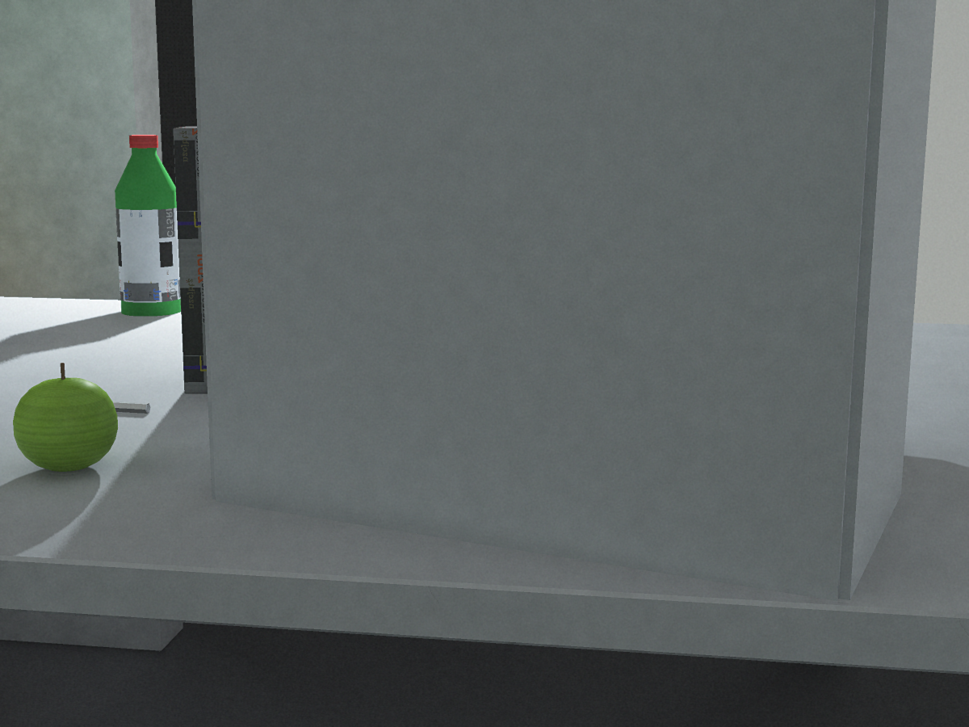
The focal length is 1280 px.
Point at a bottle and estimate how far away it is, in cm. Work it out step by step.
Pixel: (147, 233)
Opposite edges: (142, 135), (150, 316)
Span in pixels = sqrt((150 - 142)^2 + (316 - 135)^2) = 181 px
Physical span ≈ 19.2 cm
Depth = focal length * physical span / span in pixels = 1280 * 19.2 / 181 = 135.8 cm
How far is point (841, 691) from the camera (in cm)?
245.0
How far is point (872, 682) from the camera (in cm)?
248.8
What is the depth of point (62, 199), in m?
2.45
